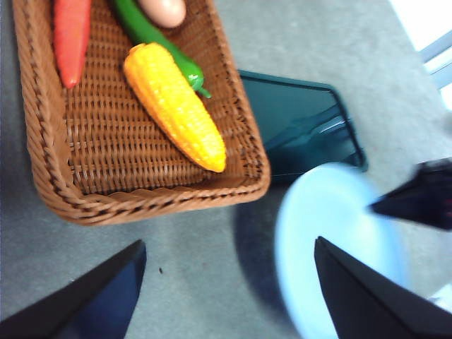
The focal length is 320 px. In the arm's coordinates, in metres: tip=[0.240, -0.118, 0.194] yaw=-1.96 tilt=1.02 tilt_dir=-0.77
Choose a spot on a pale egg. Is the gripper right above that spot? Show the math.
Pale egg: pixel (163, 10)
Spot straight below the gripper: (115, 310)
Offset right in the picture ≈ -0.018 m (as if seen from straight overhead; perspective puts the point's pixel right of the landing spot)
Offset up in the picture ≈ 0.294 m
Picture right, in the arm's axes = (cos(yaw), sin(yaw)) = (cos(-1.96), sin(-1.96)) = (-0.379, -0.925)
Picture up, in the arm's axes = (-sin(yaw), cos(yaw)) = (0.925, -0.379)
Move = offset right × picture right + offset up × picture up = -0.018 × (-0.379, -0.925) + 0.294 × (0.925, -0.379) = (0.279, -0.095) m
Goal = tip + move = (0.240, -0.118) + (0.279, -0.095) = (0.519, -0.213) m
Length of the move = √(0.279² + (-0.095)²) = 0.295 m
Lined up (within 0.02 m)? 0.295 ≥ 0.02, so no
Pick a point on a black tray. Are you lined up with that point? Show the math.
Black tray: pixel (296, 120)
Spot straight below the gripper: (115, 310)
Offset right in the picture ≈ 0.212 m
Offset up in the picture ≈ 0.274 m
Picture right, in the arm's axes = (cos(yaw), sin(yaw)) = (cos(-1.96), sin(-1.96)) = (-0.379, -0.925)
Picture up, in the arm's axes = (-sin(yaw), cos(yaw)) = (0.925, -0.379)
Move = offset right × picture right + offset up × picture up = 0.212 × (-0.379, -0.925) + 0.274 × (0.925, -0.379) = (0.173, -0.300) m
Goal = tip + move = (0.240, -0.118) + (0.173, -0.300) = (0.413, -0.418) m
Length of the move = √(0.173² + (-0.300)²) = 0.346 m
Lined up (within 0.02 m)? 0.346 ≥ 0.02, so no
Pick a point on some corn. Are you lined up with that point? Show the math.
Corn: pixel (177, 106)
Spot straight below the gripper: (115, 310)
Offset right in the picture ≈ 0.009 m
Offset up in the picture ≈ 0.165 m
Picture right, in the arm's axes = (cos(yaw), sin(yaw)) = (cos(-1.96), sin(-1.96)) = (-0.379, -0.925)
Picture up, in the arm's axes = (-sin(yaw), cos(yaw)) = (0.925, -0.379)
Move = offset right × picture right + offset up × picture up = 0.009 × (-0.379, -0.925) + 0.165 × (0.925, -0.379) = (0.149, -0.071) m
Goal = tip + move = (0.240, -0.118) + (0.149, -0.071) = (0.389, -0.189) m
Length of the move = √(0.149² + (-0.071)²) = 0.165 m
Lined up (within 0.02 m)? 0.165 ≥ 0.02, so no
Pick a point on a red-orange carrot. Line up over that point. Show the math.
Red-orange carrot: pixel (71, 36)
Spot straight below the gripper: (115, 310)
Offset right in the picture ≈ -0.088 m
Offset up in the picture ≈ 0.205 m
Picture right, in the arm's axes = (cos(yaw), sin(yaw)) = (cos(-1.96), sin(-1.96)) = (-0.379, -0.925)
Picture up, in the arm's axes = (-sin(yaw), cos(yaw)) = (0.925, -0.379)
Move = offset right × picture right + offset up × picture up = -0.088 × (-0.379, -0.925) + 0.205 × (0.925, -0.379) = (0.223, 0.004) m
Goal = tip + move = (0.240, -0.118) + (0.223, 0.004) = (0.463, -0.114) m
Length of the move = √(0.223² + 0.004²) = 0.223 m
Lined up to begin with (within 0.02 m)? 0.223 ≥ 0.02, so no
